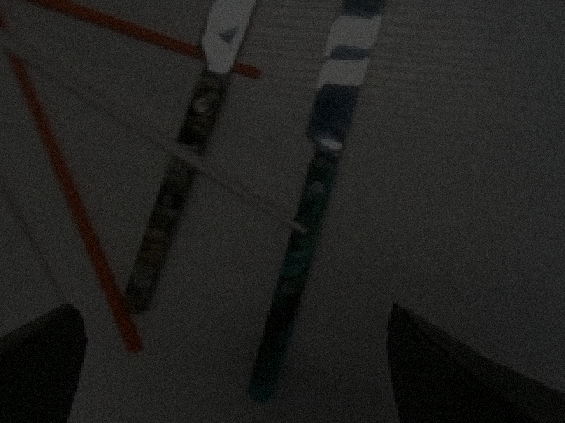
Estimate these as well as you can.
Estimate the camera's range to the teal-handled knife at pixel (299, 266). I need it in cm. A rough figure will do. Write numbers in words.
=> Twenty-five centimetres.
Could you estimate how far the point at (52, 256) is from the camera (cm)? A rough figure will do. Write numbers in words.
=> Twenty-eight centimetres.
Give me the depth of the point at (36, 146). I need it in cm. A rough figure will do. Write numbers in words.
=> Twenty-seven centimetres.
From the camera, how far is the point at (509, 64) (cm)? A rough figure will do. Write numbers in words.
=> Twenty-four centimetres.
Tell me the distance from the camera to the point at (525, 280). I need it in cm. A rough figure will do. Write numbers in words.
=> Twenty-four centimetres.
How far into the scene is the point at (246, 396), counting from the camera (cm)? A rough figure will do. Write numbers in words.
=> Twenty-seven centimetres.
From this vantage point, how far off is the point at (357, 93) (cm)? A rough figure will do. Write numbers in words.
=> Twenty-five centimetres.
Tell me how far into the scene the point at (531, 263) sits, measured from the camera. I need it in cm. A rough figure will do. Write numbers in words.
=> Twenty-four centimetres.
